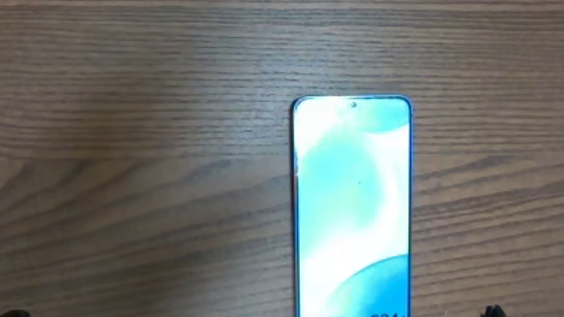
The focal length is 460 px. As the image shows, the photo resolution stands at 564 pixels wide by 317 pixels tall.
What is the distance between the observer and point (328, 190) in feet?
0.944

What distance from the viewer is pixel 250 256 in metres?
0.291

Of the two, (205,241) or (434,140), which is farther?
(434,140)

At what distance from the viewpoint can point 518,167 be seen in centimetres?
31.7

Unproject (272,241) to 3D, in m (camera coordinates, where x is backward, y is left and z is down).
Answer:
(-0.292, 0.007, 0.053)

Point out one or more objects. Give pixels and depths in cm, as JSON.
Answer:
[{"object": "phone", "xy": [352, 220], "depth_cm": 29.1}]

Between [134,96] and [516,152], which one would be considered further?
[516,152]

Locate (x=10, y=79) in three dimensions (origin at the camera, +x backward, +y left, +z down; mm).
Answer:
(-262, 159, -46)

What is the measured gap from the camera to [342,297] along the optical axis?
29.3cm

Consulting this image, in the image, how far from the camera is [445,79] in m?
0.305

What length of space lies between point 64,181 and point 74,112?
42 millimetres

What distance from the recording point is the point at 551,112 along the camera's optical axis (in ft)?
1.047

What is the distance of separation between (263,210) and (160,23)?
13.0cm

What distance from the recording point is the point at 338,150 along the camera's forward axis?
287mm

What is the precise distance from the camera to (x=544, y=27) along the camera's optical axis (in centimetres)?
31.5

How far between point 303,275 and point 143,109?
0.466 ft

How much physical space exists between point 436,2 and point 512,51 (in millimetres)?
62
